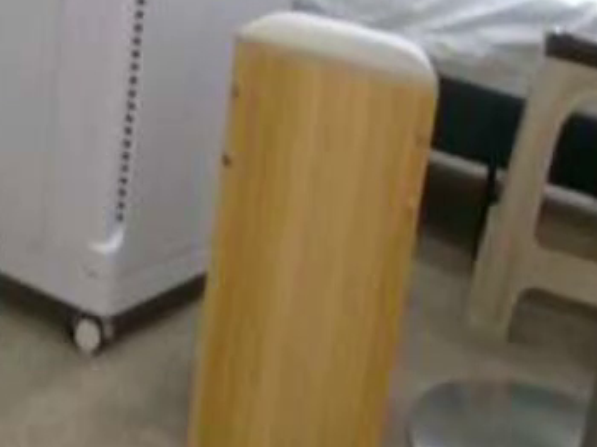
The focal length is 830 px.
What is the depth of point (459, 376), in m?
1.44
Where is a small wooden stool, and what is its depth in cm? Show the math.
Location: (326, 157)
Edge pixels: (213, 243), (409, 271)
Size in the image = sqrt((409 - 213)**2 + (271 - 243)**2) = 198 px
Real size ~ 23.4 cm
Distance = focal length * real size / size in the image = 830 * 23.4 / 198 = 98.1 cm
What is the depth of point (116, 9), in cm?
113.1
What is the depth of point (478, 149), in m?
2.17
